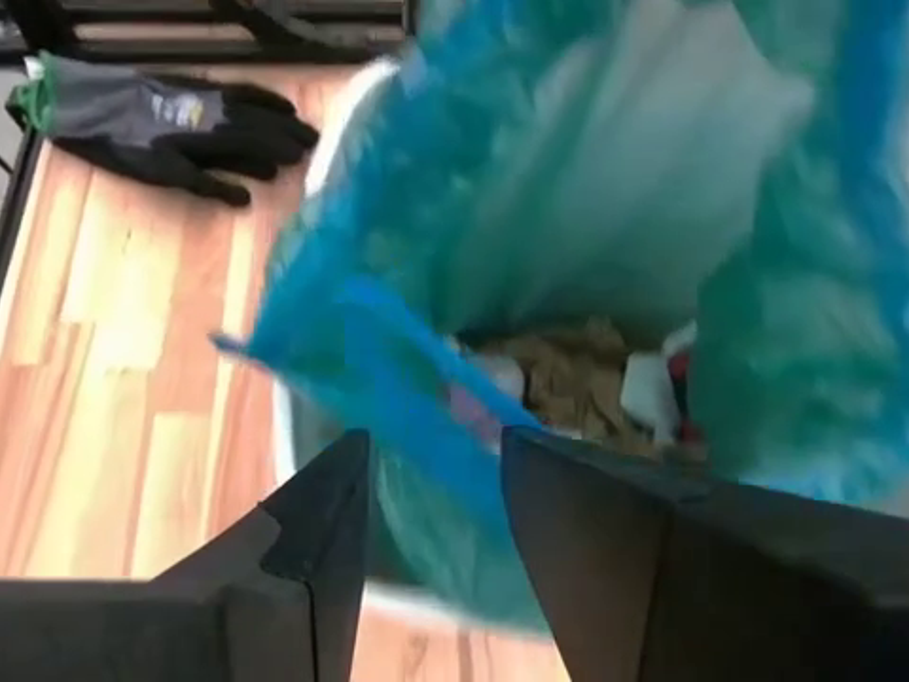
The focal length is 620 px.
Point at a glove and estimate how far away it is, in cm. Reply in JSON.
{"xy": [161, 129], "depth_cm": 51.4}
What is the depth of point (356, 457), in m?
0.09
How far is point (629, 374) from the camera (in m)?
0.34
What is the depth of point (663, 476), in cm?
6.8
